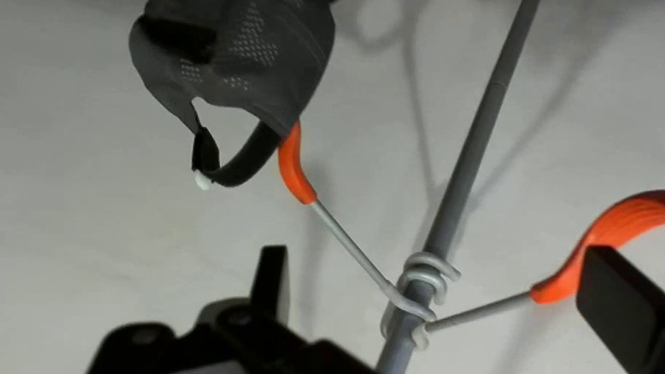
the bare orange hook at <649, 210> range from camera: 11 inches
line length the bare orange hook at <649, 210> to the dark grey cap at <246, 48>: 10 inches
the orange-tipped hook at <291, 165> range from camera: 15 inches
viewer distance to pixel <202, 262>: 29 inches
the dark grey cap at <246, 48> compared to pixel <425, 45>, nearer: The dark grey cap at <246, 48>
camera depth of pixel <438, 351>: 26 inches
